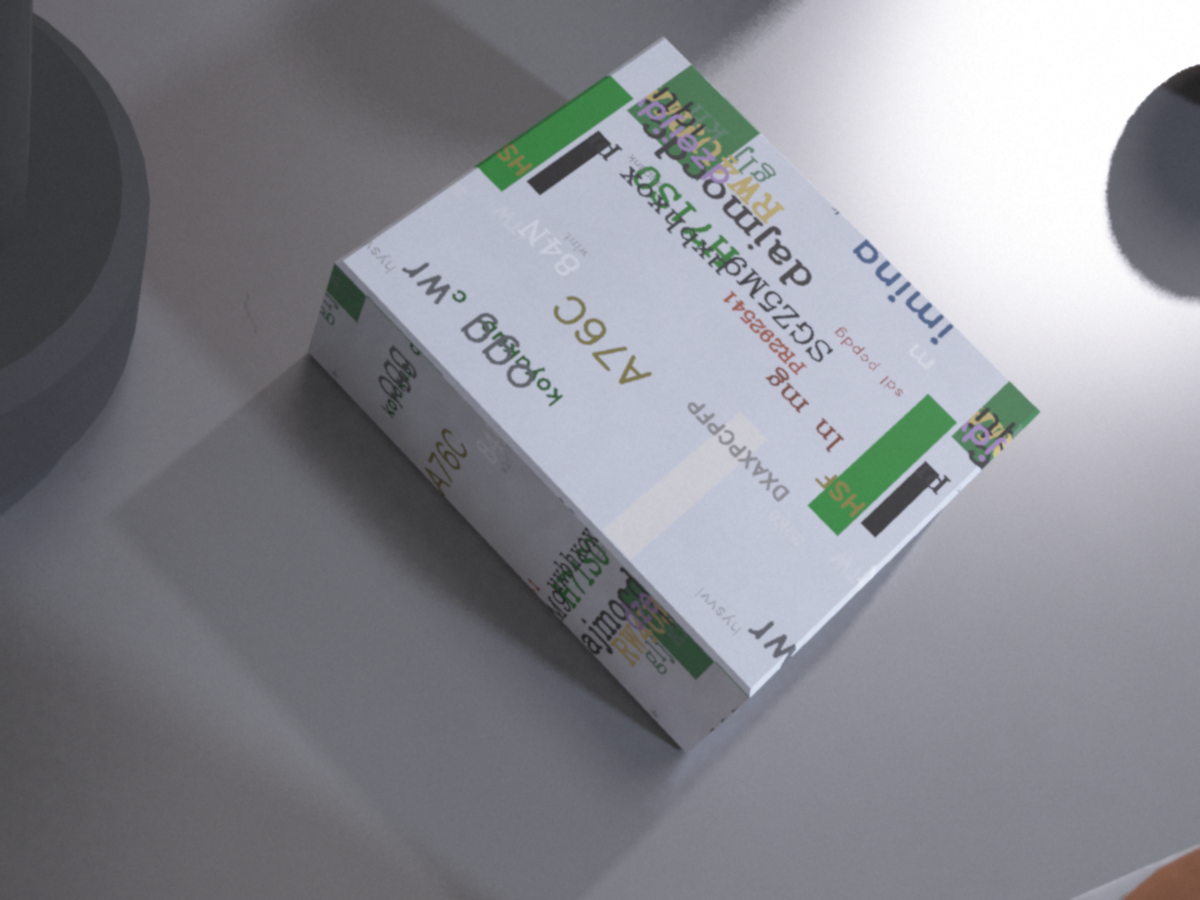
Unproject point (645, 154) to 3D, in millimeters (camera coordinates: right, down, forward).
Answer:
(7, -47, 299)

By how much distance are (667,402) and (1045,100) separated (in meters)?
0.13

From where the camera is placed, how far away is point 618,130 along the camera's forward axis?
0.30 meters

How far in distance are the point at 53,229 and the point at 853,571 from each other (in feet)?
0.41

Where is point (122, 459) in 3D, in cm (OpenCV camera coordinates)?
(-7.2, 0.1, 28.4)

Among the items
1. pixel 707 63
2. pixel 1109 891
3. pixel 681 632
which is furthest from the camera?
pixel 707 63

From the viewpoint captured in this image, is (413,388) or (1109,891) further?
(413,388)

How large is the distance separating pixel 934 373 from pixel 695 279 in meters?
0.04

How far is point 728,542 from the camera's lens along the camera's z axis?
27.3 centimetres

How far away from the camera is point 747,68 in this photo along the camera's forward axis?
35.1 cm

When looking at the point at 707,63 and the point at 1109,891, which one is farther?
the point at 707,63

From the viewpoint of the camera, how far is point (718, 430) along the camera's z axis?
0.922 feet

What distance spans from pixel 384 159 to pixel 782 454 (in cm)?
9.0

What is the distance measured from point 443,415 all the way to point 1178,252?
161mm

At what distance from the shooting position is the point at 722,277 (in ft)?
0.96

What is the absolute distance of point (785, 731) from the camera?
0.970ft

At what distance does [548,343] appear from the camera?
0.916 ft

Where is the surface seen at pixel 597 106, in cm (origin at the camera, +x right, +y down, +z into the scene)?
(0.0, -5.5, 30.0)

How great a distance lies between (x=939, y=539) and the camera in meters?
0.32

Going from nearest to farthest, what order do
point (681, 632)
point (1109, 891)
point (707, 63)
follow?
1. point (1109, 891)
2. point (681, 632)
3. point (707, 63)

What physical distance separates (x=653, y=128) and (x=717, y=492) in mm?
64

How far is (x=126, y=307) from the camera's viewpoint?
264 millimetres
